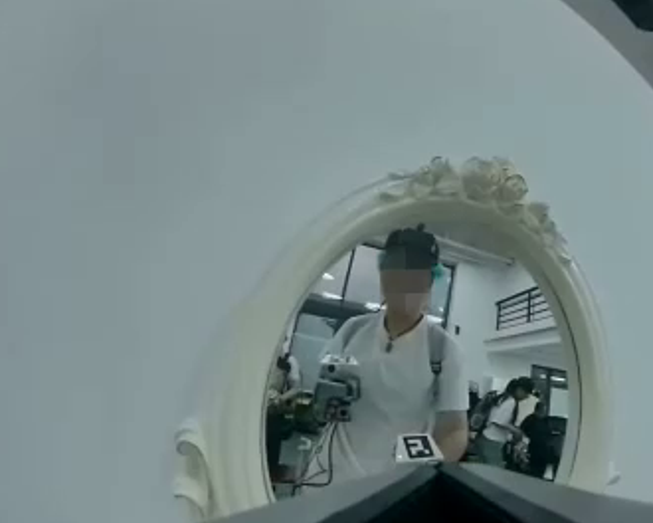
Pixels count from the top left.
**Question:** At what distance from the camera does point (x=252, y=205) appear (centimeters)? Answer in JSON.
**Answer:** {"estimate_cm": 37.5}

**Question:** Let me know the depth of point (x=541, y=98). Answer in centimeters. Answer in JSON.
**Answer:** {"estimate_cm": 49.6}

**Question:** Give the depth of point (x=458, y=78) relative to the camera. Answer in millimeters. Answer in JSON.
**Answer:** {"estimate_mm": 480}

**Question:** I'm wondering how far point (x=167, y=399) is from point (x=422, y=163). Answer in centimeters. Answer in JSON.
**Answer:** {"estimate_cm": 42.5}

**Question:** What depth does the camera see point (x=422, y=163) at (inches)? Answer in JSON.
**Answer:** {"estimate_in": 15.8}

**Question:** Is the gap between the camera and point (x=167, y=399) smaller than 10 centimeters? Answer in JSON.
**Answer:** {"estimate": false}

